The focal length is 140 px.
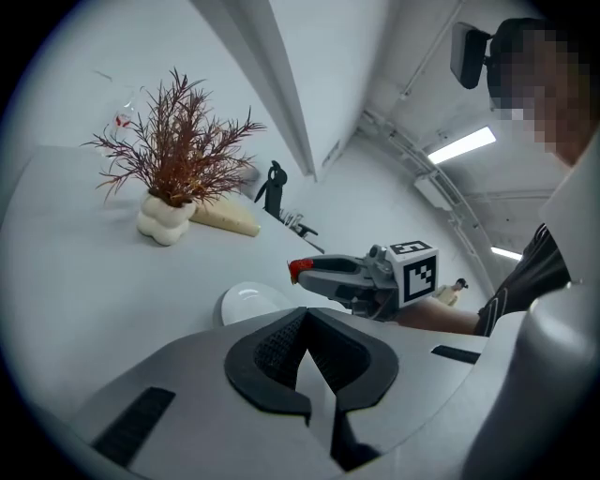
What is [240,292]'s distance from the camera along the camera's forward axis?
23.6cm

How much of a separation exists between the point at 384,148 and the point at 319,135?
234.5 centimetres

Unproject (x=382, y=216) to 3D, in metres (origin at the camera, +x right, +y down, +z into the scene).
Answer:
(1.797, -0.534, 2.974)

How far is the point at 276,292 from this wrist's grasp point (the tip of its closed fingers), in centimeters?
20.7

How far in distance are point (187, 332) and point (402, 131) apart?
3.40 meters

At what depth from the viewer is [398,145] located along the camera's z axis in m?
2.20

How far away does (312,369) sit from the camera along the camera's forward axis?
0.607 feet

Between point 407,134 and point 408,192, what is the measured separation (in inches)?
52.43

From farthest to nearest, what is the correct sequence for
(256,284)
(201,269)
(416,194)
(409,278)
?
(416,194) → (256,284) → (201,269) → (409,278)

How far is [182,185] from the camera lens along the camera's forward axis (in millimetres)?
160

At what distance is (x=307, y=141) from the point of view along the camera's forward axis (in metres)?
1.24

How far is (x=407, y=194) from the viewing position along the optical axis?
279.5cm

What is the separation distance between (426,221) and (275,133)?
147.41 inches

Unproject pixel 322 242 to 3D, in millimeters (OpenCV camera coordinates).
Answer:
(460, 67, 3257)

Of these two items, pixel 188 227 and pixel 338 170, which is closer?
pixel 188 227

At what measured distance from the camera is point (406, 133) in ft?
6.22

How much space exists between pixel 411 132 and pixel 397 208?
1637mm

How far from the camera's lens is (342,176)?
294.4 centimetres

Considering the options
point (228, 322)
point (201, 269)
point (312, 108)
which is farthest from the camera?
point (312, 108)

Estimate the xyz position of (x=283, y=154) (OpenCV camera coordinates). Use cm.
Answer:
(-20.0, -87.6, 132.2)

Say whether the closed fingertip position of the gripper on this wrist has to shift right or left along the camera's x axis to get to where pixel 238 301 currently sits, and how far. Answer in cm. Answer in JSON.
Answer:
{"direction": "left", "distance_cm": 11.7}

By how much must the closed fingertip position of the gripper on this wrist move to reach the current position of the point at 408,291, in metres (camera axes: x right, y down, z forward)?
(0.121, 0.010, 0.035)

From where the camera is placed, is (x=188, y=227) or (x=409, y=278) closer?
(x=409, y=278)

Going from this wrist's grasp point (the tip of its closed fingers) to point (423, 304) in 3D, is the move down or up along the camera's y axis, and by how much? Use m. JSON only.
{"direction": "down", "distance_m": 0.048}

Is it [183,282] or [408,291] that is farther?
[183,282]

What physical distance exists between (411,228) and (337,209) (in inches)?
72.87

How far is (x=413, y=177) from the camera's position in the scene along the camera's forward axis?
8.833 ft
